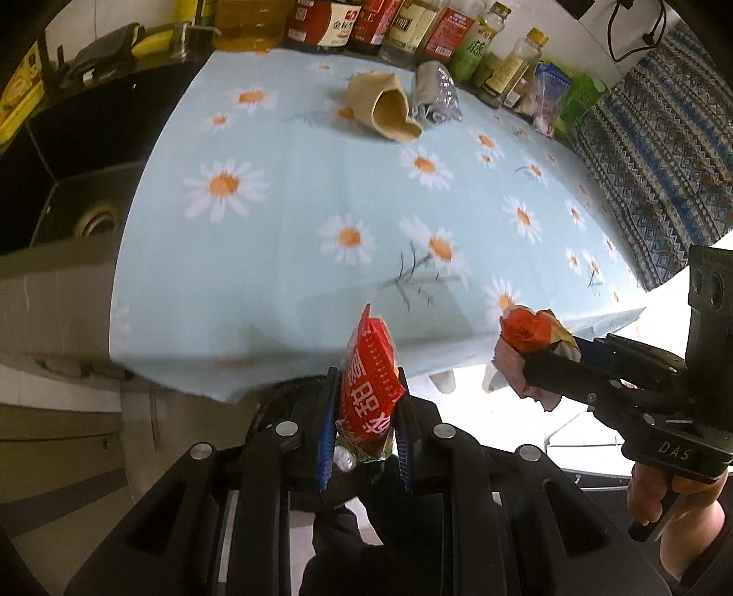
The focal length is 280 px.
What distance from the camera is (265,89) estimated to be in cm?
22.7

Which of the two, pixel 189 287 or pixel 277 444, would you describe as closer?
pixel 277 444

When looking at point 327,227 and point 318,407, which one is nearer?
point 318,407

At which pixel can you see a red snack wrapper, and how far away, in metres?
[369, 390], 0.083 metres

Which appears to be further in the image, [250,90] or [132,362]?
[250,90]

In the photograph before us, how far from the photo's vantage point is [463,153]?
286 mm

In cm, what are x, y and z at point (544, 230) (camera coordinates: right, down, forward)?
(21.7, -9.3, 29.2)

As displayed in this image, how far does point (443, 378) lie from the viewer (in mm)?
1158

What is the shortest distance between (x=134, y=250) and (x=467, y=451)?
0.690 ft

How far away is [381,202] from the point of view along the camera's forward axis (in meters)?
0.215

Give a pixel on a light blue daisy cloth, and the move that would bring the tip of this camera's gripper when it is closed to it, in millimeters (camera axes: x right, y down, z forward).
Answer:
(320, 193), offset (-36, -120, 68)

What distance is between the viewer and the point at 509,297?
0.749 ft

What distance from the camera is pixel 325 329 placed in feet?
0.548

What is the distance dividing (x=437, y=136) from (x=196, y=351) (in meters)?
0.321

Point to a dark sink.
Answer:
(77,183)

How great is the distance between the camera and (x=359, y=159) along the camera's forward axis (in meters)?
0.225

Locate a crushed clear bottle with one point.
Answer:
[435,93]

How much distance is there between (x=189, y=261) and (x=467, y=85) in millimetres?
569

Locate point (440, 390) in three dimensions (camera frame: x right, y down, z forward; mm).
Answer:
(305, 358, 1141)

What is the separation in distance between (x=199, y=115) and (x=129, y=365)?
22.8cm

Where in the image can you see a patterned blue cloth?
(664,151)

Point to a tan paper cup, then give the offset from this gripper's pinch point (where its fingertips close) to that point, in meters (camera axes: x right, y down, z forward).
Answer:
(382, 107), offset (0.014, -0.223, 0.089)

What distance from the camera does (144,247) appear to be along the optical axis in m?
0.141
